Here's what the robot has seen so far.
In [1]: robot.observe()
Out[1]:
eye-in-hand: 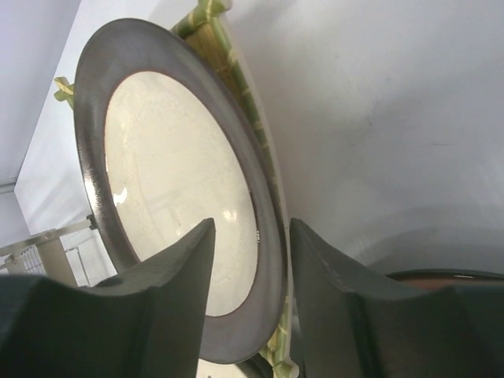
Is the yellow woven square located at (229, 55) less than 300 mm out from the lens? Yes
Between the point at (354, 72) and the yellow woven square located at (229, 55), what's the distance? That's roughly 64 mm.
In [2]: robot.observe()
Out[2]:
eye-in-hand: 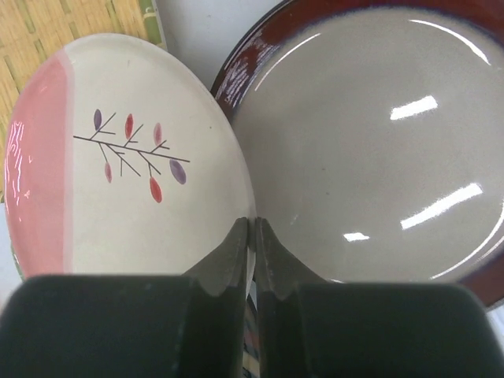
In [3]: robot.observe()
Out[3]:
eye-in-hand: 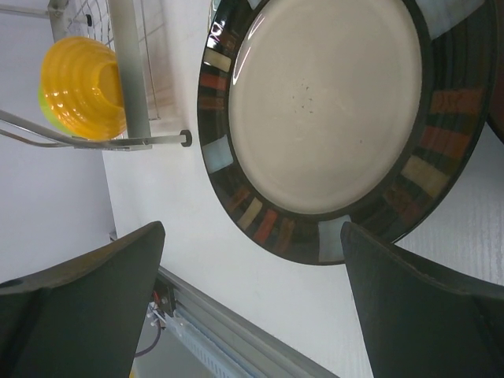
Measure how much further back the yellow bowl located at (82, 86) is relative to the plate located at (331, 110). That's about 147 mm.
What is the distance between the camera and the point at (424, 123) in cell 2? It's about 168 mm away.
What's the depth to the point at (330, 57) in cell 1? Its depth is about 161 mm.
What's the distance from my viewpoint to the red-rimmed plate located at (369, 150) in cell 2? Close to 180 mm.
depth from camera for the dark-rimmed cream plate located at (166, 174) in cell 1 I'd estimate 214 mm.
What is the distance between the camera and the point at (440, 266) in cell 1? It's roughly 149 mm from the lens.
